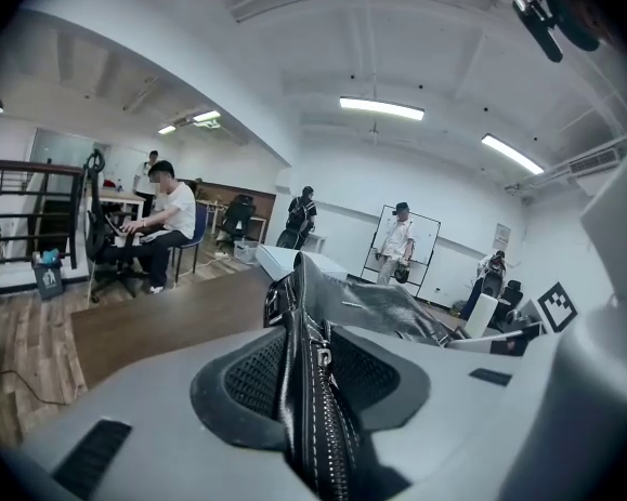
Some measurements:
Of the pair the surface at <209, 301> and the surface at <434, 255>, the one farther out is the surface at <434, 255>.
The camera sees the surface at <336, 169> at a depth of 3.41m.
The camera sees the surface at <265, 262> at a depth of 0.59m.
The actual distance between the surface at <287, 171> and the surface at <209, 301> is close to 3.85m.
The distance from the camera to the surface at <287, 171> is 3.60m.
